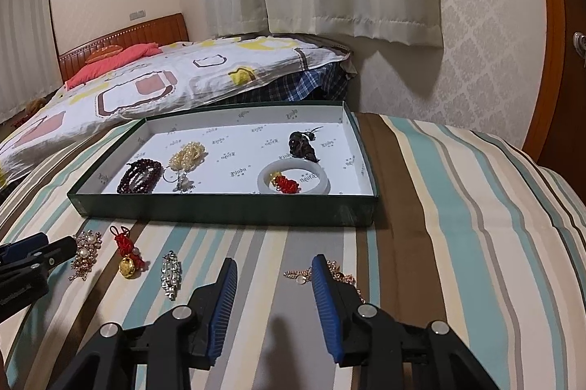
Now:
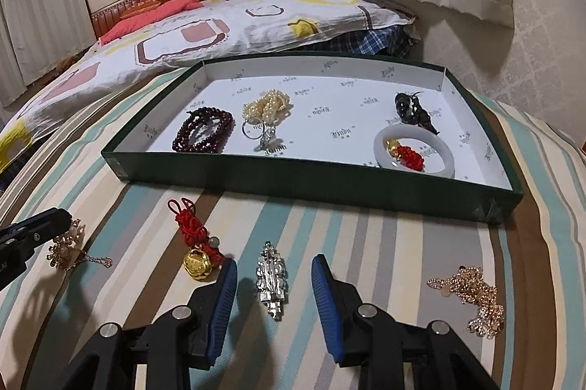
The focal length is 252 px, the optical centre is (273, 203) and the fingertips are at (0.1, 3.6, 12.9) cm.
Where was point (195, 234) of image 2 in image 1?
[125, 247]
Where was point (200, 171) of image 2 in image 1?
[134, 207]
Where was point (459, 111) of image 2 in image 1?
[350, 139]
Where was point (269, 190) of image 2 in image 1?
[179, 217]
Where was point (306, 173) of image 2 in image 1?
[204, 203]
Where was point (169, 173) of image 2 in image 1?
[114, 210]
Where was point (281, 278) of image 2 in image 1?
[176, 273]
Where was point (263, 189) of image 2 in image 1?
[175, 217]
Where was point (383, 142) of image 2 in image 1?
[266, 175]
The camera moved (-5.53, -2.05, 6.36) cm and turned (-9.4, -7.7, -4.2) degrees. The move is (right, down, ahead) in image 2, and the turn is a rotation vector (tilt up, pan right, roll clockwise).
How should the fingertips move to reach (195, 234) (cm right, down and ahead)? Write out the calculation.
Match in image 1: (125, 247)
Lens distortion: too large to triangulate
Estimated depth: about 13.9 cm
Right of the camera: about -4.5 cm
Down from the camera: about 1.8 cm
Offset = (right, down, depth) - fingertips = (-4.5, 1.8, 13.9) - (0.1, 3.6, 12.9) = (-4.6, -1.8, 1.0) cm
If I closed now, would that point be between the fingertips? maybe
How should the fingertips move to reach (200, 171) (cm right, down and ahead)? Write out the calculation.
Match in image 1: (134, 207)
Lens distortion: too large to triangulate
Estimated depth: about 16.3 cm
Right of the camera: about -4.9 cm
Down from the camera: about -2.2 cm
Offset = (right, down, depth) - fingertips = (-4.9, -2.2, 16.3) - (0.1, 3.6, 12.9) = (-5.0, -5.8, 3.4) cm
If I closed now, would that point be between the fingertips? no
